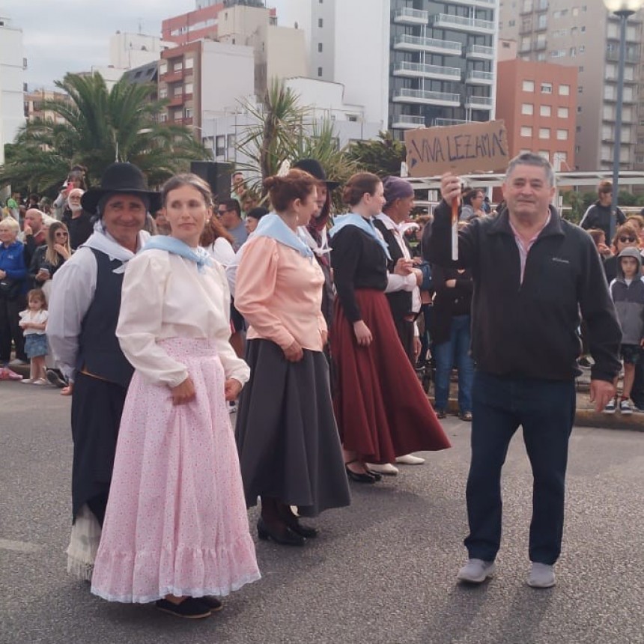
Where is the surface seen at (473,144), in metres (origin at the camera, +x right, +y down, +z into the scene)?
(0.94, -1.10, 5.64)

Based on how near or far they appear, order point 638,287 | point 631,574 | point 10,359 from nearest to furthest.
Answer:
point 631,574
point 638,287
point 10,359

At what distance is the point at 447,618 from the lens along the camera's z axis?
423cm

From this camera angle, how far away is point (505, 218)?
456cm

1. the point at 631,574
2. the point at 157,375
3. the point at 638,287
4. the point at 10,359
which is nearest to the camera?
the point at 157,375

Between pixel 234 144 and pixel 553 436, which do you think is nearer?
pixel 553 436

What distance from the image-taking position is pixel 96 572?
4.11 meters

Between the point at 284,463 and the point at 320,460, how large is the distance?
23 cm

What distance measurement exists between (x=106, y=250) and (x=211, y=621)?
184cm

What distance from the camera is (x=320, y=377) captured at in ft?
17.9

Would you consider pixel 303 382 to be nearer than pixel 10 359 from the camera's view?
Yes

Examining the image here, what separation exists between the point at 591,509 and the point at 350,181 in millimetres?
2797

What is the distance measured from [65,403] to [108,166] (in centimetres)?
572

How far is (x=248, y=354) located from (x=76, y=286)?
138 cm

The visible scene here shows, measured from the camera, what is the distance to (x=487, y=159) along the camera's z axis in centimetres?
539

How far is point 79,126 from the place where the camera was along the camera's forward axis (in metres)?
33.5

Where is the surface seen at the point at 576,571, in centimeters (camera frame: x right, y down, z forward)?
(134, 131, 480)

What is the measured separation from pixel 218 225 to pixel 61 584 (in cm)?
437

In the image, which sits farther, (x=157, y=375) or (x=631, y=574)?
(x=631, y=574)

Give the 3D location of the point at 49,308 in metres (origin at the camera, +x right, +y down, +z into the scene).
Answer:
(-1.34, -0.07, 4.50)

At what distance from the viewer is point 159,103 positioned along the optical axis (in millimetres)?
37688

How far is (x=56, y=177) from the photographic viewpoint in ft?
109

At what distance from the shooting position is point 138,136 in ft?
113
